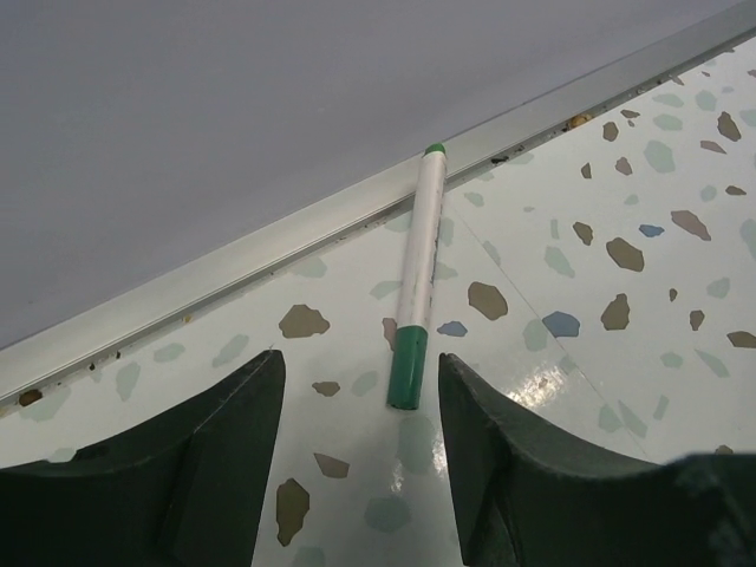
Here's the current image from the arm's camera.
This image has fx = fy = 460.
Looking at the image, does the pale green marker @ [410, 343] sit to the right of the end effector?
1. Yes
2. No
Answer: 1
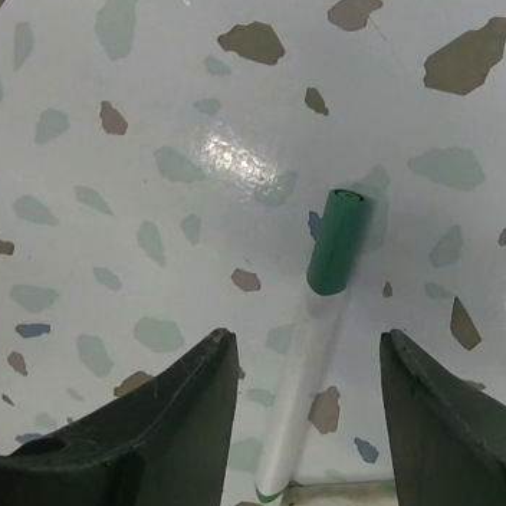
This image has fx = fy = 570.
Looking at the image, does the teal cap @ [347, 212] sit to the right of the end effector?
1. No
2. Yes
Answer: 2
